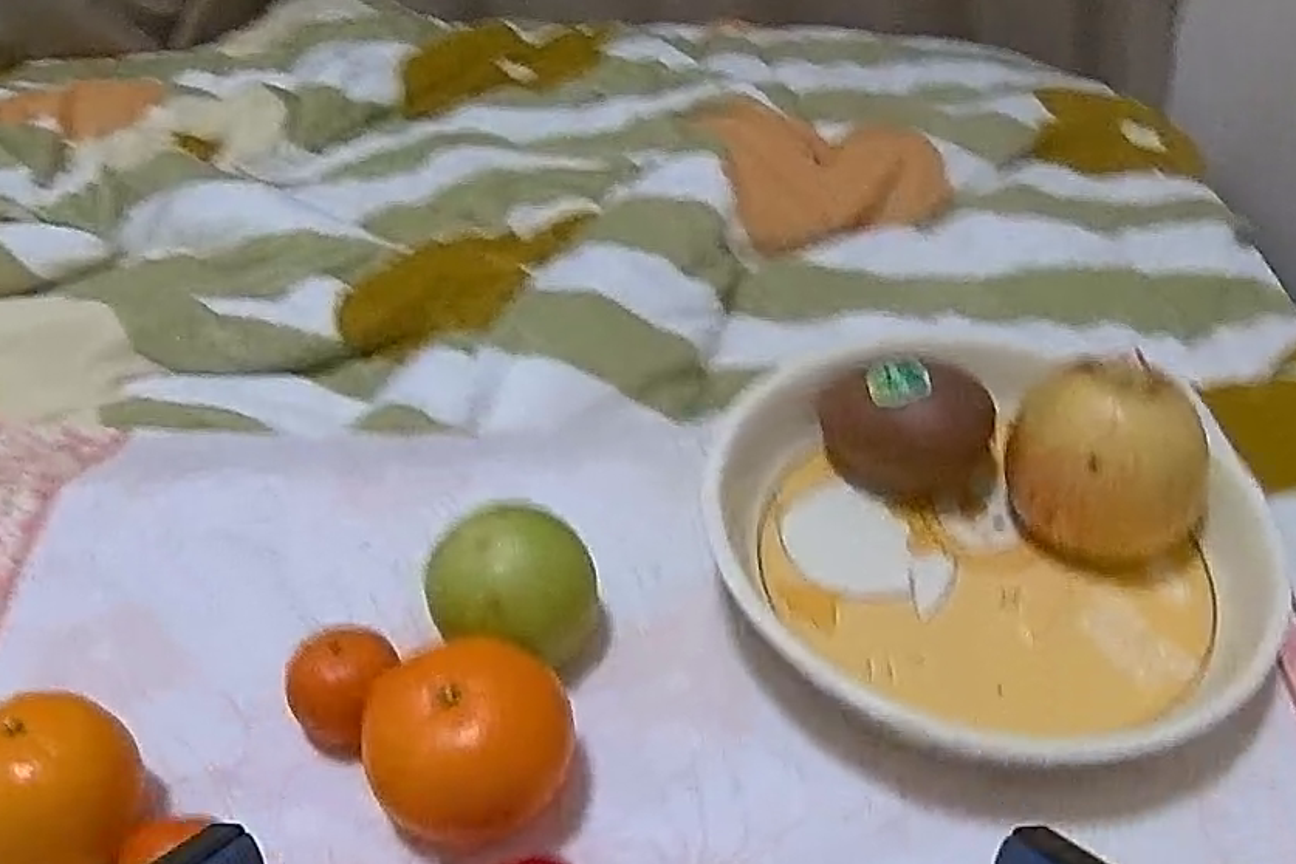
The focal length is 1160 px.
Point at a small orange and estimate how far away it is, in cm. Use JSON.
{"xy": [336, 668], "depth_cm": 33.0}
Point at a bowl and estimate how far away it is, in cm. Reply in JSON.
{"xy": [765, 431], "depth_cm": 40.7}
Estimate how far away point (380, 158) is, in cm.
101.0
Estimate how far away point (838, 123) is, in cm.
107.5
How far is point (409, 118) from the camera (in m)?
1.103
